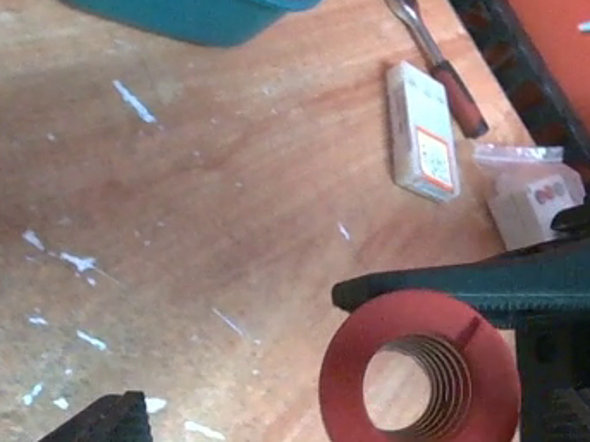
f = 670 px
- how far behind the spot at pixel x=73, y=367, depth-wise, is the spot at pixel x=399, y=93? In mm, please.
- about 199 millimetres
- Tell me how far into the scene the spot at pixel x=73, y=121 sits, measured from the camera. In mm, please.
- about 309 millimetres
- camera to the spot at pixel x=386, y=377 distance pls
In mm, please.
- about 375 millimetres
